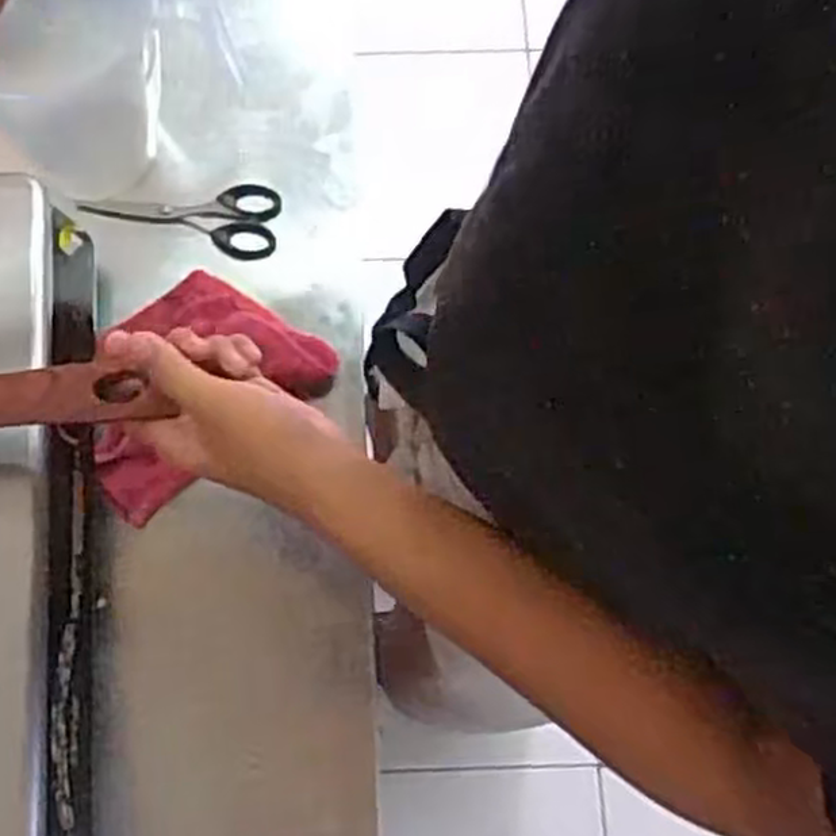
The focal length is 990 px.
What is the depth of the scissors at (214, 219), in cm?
76.8
